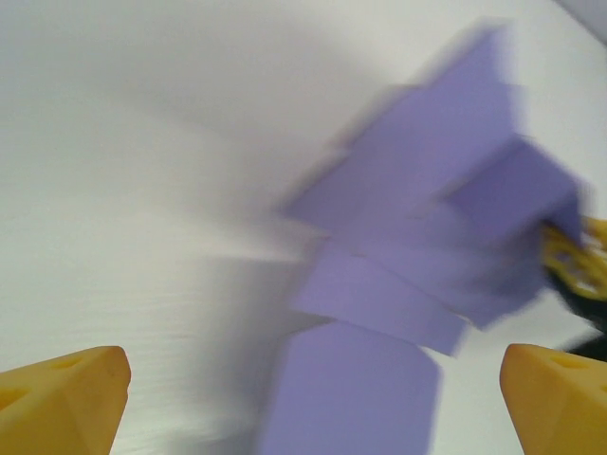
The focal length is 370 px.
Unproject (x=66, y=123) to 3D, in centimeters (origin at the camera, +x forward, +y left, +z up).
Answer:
(18.6, 11.8, 5.2)

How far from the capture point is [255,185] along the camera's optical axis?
0.243 meters

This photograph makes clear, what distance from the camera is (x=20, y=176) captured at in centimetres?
17.4

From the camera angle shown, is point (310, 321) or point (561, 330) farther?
point (561, 330)

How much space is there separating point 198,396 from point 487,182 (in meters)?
0.193

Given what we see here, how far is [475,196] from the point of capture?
0.189 metres

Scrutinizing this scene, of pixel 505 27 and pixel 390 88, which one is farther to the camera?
pixel 505 27

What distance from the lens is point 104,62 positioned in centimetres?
19.8

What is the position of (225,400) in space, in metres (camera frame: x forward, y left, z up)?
(0.215, 0.044, -0.101)

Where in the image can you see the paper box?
(417,238)

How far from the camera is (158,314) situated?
0.665 ft

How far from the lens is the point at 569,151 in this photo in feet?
1.659

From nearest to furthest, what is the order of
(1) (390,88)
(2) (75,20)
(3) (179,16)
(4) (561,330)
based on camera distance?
(2) (75,20), (3) (179,16), (1) (390,88), (4) (561,330)

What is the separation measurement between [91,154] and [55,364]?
0.463 ft

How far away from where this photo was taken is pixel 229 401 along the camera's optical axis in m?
0.217

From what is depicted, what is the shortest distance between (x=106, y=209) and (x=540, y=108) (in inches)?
20.22

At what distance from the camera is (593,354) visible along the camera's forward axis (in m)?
0.201

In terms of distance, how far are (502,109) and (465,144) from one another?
1.9cm
